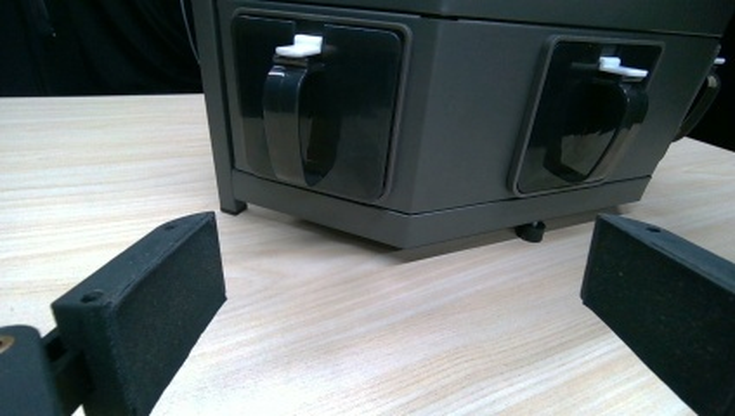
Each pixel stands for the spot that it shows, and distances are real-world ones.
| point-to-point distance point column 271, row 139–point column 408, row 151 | 5.7 centimeters |
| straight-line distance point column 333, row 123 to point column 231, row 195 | 8.4 centimeters |
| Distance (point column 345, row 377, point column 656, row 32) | 22.1 centimeters |
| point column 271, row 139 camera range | 14.4 centimeters |
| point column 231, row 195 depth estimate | 20.9 centimeters |
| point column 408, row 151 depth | 16.0 centimeters |
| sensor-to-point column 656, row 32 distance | 18.8 centimeters |
